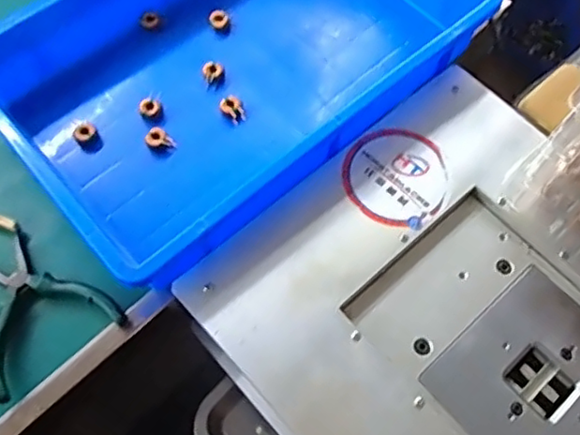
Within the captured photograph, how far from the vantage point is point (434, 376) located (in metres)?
0.483

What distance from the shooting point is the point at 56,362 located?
0.510m

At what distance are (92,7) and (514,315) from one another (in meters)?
0.488

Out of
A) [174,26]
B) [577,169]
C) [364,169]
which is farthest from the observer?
[174,26]

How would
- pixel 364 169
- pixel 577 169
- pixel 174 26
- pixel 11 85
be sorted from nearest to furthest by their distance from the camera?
pixel 577 169 < pixel 364 169 < pixel 11 85 < pixel 174 26

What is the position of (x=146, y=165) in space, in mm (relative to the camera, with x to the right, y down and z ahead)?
(-136, -49, 587)

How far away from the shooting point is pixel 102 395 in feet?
1.958

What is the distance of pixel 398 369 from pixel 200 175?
25.9 centimetres

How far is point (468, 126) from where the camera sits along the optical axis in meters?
0.566

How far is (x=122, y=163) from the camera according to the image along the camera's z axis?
23.04 inches

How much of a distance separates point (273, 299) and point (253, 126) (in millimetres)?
200

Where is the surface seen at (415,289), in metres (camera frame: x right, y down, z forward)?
(0.106, 0.061, 0.514)

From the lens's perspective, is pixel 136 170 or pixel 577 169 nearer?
pixel 577 169

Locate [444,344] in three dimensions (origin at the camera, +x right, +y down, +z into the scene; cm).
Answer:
(12.6, 10.3, 49.5)

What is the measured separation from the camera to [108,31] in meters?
0.635

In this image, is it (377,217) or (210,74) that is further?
(210,74)

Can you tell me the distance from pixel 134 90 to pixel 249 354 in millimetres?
299

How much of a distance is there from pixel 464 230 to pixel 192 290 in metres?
0.240

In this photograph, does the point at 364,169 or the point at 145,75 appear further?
the point at 145,75

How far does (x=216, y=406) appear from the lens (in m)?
0.597

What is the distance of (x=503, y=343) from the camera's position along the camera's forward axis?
0.493 m

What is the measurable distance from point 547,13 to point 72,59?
1277 millimetres

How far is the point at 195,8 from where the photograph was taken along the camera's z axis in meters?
0.663
